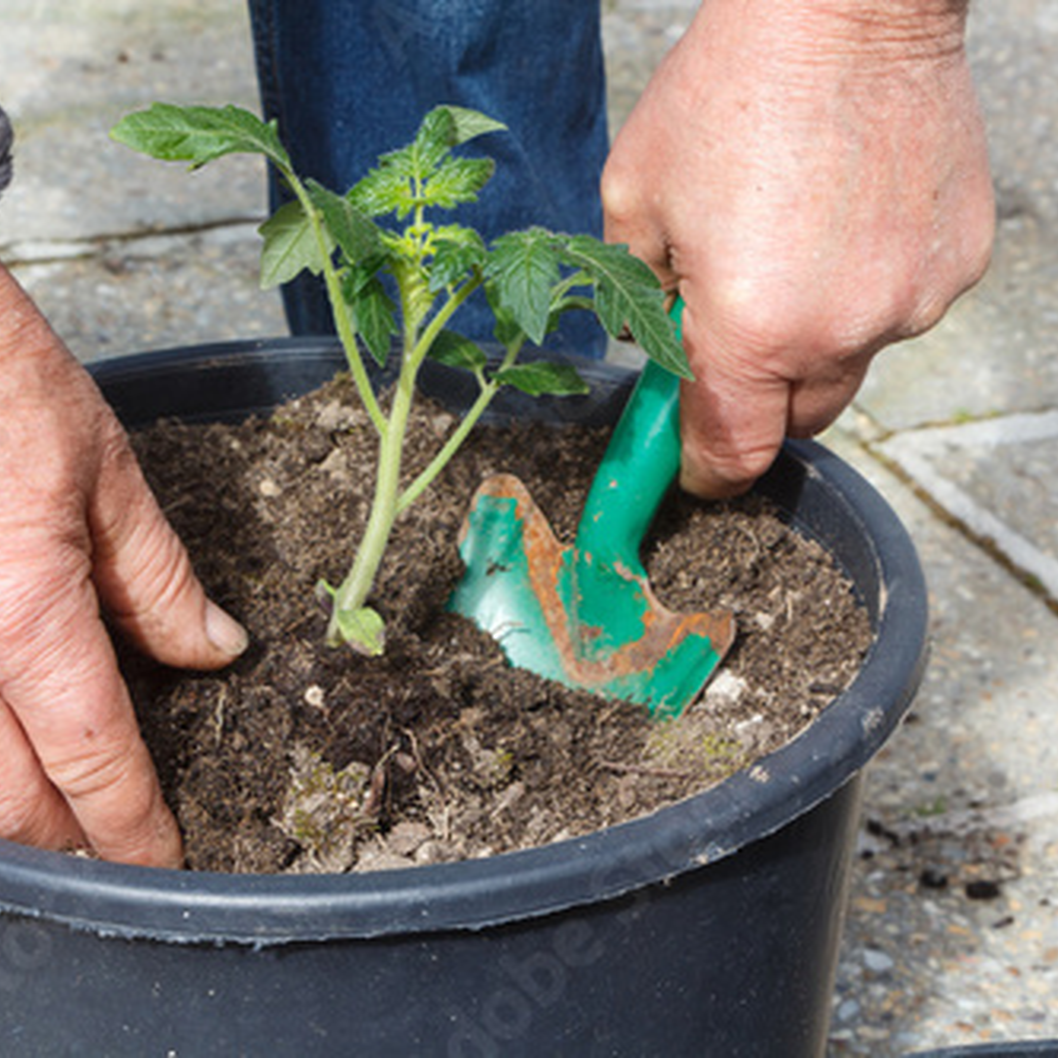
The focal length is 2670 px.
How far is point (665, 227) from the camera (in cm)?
77.9
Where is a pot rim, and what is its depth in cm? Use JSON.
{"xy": [357, 894], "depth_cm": 65.5}
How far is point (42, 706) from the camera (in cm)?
71.2
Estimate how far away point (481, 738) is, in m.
0.778
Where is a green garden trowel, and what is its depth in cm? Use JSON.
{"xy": [592, 573], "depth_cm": 84.7}
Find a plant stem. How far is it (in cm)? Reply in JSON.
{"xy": [386, 462], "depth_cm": 77.6}
